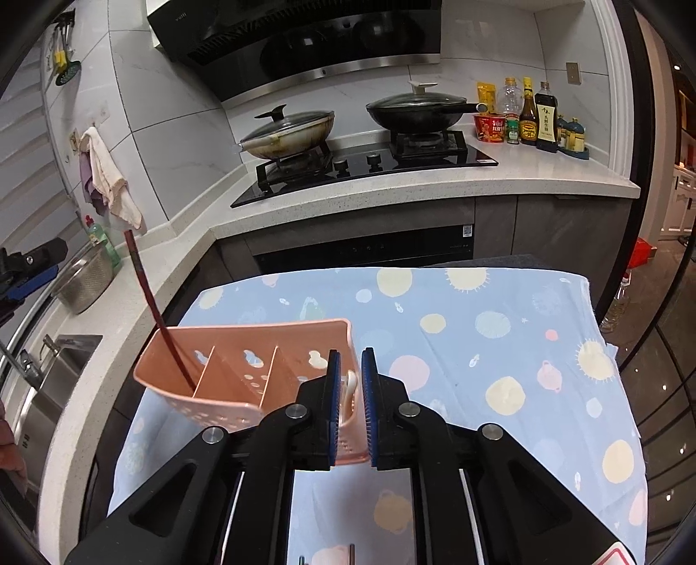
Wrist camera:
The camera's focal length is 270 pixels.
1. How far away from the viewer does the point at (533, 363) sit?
0.254 metres.
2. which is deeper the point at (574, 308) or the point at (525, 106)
The point at (525, 106).
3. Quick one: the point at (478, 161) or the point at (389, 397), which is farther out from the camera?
The point at (478, 161).
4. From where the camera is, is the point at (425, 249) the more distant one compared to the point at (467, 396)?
Yes.
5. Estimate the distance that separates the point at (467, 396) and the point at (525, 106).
1.047 metres.
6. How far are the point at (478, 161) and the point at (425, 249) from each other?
0.284 metres.
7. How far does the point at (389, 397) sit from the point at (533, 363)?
0.266 metres.
